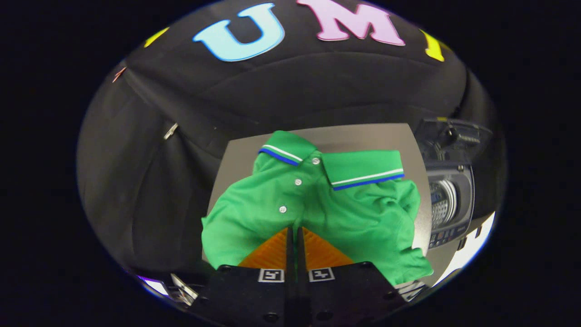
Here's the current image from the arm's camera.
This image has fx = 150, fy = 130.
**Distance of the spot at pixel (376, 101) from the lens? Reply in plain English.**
Approximately 0.612 m.

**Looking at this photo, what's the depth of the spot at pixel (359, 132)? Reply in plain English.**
0.240 m from the camera.

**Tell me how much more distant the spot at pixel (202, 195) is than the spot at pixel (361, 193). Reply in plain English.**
Roughly 0.754 m.

